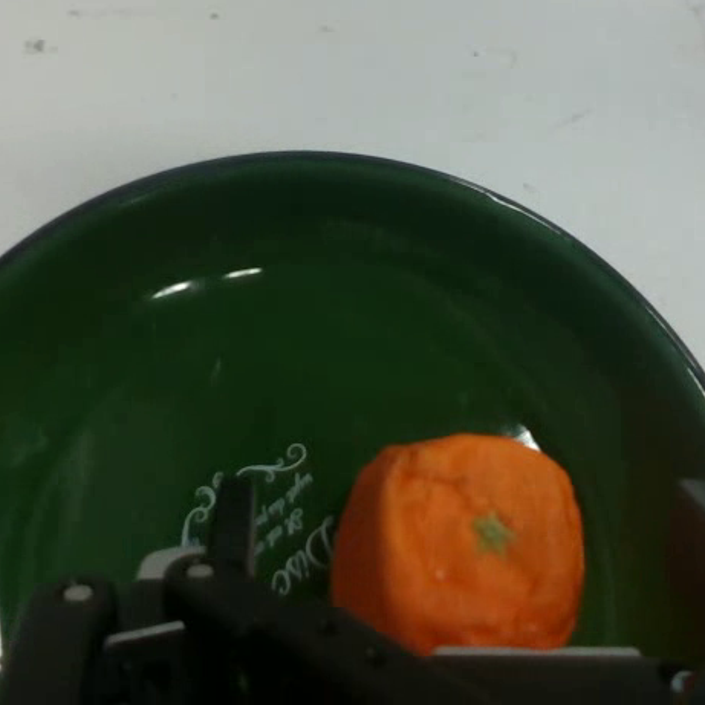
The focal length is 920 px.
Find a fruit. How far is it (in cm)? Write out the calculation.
Position in the image: (464, 542)
Edges: (334, 543), (583, 543)
Apparent span = 583 - 334 = 249 px
Physical span ≈ 5.8 cm
Distance = focal length × physical span / apparent span = 920 × 5.8 / 249 = 21.4 cm
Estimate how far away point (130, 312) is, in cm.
25.6
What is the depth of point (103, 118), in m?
0.301
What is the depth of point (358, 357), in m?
0.264
